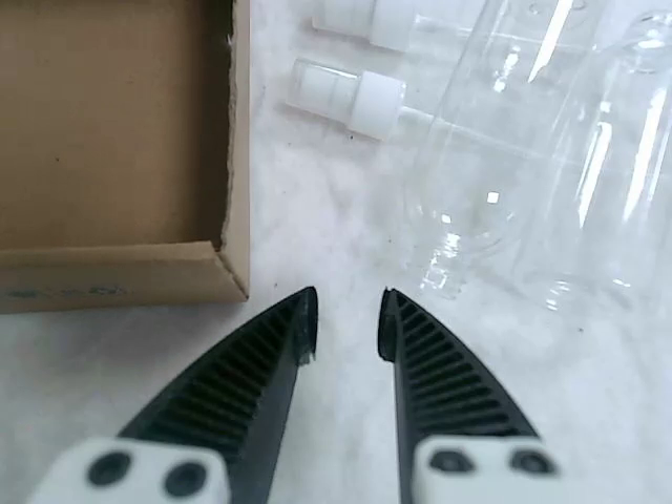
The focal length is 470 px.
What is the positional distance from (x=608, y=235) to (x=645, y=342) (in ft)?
0.14

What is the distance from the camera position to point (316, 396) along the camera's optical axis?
0.16 m

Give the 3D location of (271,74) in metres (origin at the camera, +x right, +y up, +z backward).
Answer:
(-0.031, 0.074, -0.198)

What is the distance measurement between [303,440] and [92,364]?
7.4cm

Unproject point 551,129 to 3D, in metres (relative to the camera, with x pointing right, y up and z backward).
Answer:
(0.085, 0.050, -0.195)

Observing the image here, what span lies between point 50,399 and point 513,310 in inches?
6.26

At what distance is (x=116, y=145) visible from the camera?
18.1 centimetres

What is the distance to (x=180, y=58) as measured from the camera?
19.5cm

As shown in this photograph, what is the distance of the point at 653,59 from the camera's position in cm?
21.1

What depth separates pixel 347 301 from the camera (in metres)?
0.17

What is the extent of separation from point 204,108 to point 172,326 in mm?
86

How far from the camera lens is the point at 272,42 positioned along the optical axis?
203 mm

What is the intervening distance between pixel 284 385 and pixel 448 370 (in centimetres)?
3.8

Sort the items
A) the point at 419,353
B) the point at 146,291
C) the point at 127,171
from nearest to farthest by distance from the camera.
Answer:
the point at 419,353
the point at 146,291
the point at 127,171

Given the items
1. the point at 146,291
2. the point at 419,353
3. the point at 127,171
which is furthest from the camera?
the point at 127,171

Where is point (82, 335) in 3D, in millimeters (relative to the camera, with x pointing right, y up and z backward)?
(-89, -28, -161)

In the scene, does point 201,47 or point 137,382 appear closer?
point 137,382

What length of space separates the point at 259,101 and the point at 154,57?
0.153ft

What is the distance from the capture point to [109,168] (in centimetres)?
17.8

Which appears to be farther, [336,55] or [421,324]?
[336,55]

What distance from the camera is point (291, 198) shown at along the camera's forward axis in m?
0.18

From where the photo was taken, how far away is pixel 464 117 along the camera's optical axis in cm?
19.6

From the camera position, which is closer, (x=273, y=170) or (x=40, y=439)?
(x=40, y=439)
